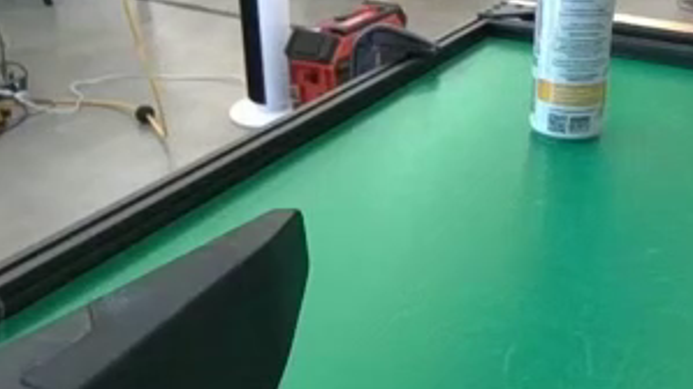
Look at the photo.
For my depth test, please say which of pixel (573, 323) and pixel (657, 109) is the farther object. That's pixel (657, 109).
I'd like the distance from the camera to pixel (242, 285). Round it. That's 0.09 m.
How much distance separates the camera from pixel (82, 197)? Round it. 2.12 m from the camera.
